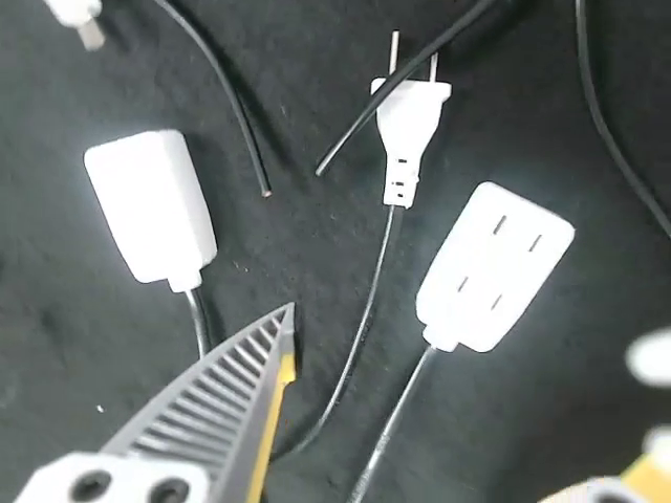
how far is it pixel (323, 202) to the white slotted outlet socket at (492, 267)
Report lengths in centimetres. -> 6.2cm
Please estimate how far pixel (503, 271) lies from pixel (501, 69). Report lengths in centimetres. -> 6.4cm
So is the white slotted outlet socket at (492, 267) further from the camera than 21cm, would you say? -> no
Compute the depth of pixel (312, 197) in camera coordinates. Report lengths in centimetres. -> 17.2cm
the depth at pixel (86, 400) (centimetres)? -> 21.0cm
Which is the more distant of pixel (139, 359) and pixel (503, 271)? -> pixel (139, 359)
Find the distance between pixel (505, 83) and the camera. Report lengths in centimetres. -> 15.3cm
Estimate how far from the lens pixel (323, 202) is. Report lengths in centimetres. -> 17.2cm
